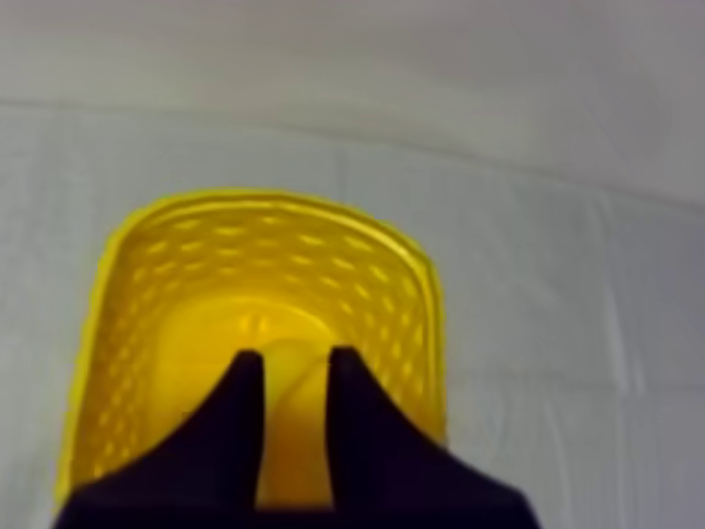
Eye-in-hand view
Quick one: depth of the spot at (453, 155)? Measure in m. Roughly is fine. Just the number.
0.49
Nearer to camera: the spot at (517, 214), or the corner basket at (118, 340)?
corner basket at (118, 340)
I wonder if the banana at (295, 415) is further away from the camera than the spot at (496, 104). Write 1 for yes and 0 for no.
0
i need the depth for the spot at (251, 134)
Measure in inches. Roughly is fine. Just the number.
18
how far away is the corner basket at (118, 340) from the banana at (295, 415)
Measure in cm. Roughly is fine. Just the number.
13
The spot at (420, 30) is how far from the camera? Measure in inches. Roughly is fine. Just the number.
16
